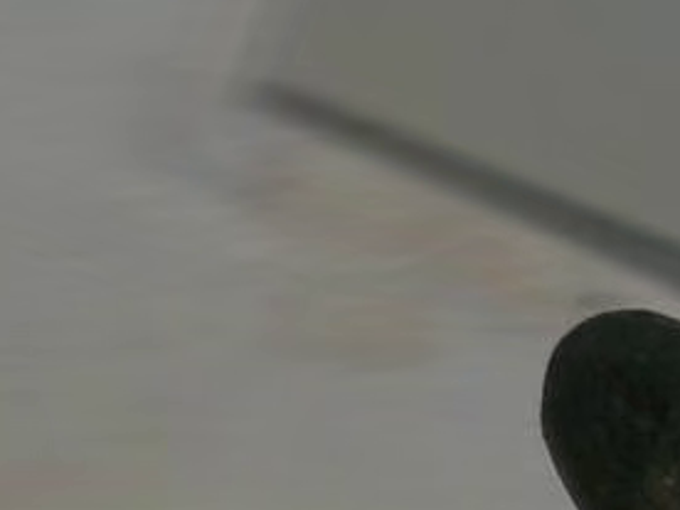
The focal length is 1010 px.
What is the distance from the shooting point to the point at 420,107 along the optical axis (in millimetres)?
225

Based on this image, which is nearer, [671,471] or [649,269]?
[671,471]

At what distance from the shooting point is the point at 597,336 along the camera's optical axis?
102 mm

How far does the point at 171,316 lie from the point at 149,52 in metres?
0.064

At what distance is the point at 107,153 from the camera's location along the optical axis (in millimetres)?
223

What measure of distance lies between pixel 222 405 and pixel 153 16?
0.098 m

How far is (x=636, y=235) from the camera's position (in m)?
0.241

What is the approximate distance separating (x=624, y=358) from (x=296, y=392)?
0.161 metres

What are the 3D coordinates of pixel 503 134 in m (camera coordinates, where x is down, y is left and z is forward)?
(-0.026, -0.035, 0.229)

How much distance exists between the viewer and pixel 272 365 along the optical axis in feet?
0.815

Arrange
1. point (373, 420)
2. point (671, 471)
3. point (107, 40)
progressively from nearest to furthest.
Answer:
point (671, 471) → point (107, 40) → point (373, 420)

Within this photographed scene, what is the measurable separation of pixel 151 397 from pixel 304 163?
0.071 meters

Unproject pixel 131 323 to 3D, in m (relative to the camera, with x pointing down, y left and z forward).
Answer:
(0.017, 0.051, 0.241)

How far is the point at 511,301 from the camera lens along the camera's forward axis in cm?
24.7

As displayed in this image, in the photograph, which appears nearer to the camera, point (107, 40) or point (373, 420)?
point (107, 40)

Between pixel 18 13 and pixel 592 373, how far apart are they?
0.156 metres

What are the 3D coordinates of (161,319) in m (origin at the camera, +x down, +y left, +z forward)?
(0.016, 0.043, 0.241)

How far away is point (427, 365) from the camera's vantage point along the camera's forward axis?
0.827 ft

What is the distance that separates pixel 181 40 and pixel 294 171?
39mm

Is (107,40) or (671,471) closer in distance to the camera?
(671,471)

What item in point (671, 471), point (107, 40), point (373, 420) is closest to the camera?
point (671, 471)

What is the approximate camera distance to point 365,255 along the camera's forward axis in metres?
0.239

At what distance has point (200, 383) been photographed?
24.9cm
